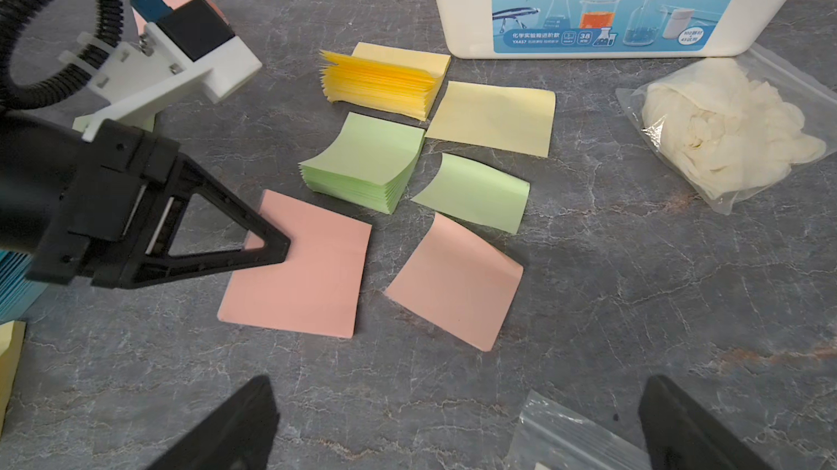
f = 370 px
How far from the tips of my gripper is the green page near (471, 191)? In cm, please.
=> 20.8 cm
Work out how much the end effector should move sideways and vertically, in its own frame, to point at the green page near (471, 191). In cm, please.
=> 1.0 cm to the right, then 4.9 cm down
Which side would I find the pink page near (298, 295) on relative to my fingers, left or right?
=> left
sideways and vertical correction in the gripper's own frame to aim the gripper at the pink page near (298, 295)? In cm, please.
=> 11.1 cm to the left, then 9.1 cm down
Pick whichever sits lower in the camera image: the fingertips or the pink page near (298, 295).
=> the fingertips
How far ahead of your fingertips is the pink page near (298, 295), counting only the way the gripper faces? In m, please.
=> 0.136 m
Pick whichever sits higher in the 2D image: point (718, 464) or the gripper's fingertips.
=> the gripper's fingertips
